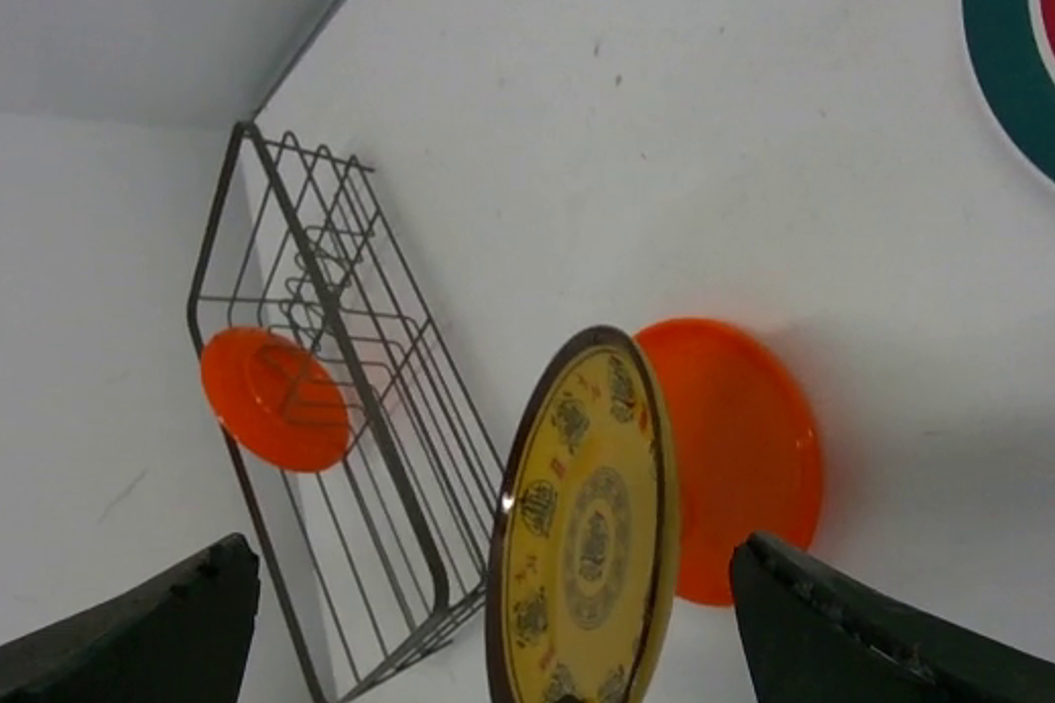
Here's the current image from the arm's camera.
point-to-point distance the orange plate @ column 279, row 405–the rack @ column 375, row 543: 17.8 cm
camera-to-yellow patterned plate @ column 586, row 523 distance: 24.8 cm
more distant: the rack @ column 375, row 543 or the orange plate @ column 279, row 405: the rack
